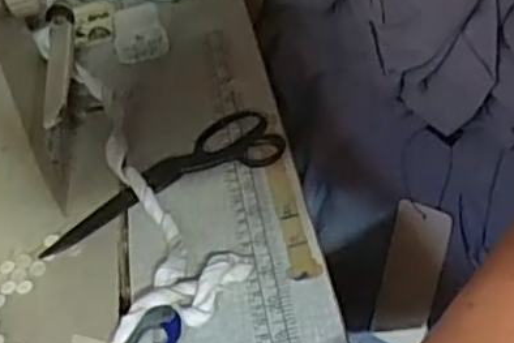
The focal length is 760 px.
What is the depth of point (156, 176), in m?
0.497
